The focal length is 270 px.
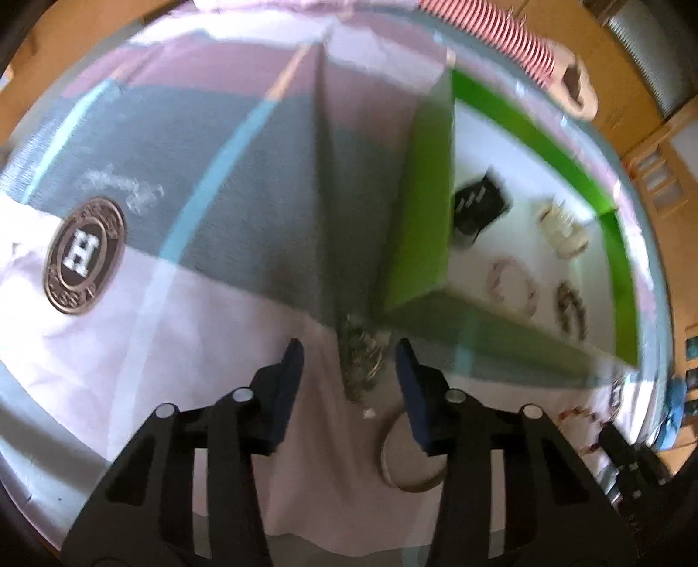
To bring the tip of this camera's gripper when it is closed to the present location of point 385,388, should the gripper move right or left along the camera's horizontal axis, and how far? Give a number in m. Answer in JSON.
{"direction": "right", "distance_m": 0.021}

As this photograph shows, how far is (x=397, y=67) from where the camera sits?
25.2 centimetres

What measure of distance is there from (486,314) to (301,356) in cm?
7.8

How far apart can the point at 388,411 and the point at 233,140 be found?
20.3 cm

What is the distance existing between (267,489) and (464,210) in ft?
0.598

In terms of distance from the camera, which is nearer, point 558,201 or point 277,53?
point 277,53

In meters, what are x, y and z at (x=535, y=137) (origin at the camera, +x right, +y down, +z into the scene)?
(0.180, -0.135, 0.185)

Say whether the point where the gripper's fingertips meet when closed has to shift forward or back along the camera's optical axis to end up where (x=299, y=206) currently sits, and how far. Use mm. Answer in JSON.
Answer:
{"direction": "forward", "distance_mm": 24}

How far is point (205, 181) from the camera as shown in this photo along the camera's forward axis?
0.147m

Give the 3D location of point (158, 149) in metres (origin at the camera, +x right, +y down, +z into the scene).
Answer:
(-0.140, -0.094, 0.143)

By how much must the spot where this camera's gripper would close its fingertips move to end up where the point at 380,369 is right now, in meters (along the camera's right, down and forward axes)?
(0.018, 0.016, 0.012)

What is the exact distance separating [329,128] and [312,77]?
0.062 meters

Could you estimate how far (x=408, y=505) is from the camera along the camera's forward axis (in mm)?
119

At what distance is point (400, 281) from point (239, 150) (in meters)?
0.139

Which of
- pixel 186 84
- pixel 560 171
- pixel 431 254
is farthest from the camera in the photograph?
pixel 560 171

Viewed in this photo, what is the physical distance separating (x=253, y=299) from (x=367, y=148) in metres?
0.139

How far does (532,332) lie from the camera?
0.098 m

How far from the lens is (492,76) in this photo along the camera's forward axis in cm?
35.6

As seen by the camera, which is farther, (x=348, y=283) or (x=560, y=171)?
(x=560, y=171)

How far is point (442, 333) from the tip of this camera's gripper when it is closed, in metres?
0.051

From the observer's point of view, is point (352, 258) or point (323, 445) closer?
point (323, 445)

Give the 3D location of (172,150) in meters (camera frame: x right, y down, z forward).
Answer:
(-0.127, -0.091, 0.146)

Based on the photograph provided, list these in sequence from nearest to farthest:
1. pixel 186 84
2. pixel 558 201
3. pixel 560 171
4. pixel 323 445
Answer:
pixel 323 445 → pixel 186 84 → pixel 560 171 → pixel 558 201

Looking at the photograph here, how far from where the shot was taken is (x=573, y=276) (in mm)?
226

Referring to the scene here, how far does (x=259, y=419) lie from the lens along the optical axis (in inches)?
2.70

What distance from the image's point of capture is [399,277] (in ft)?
0.410

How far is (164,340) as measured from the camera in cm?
11.5
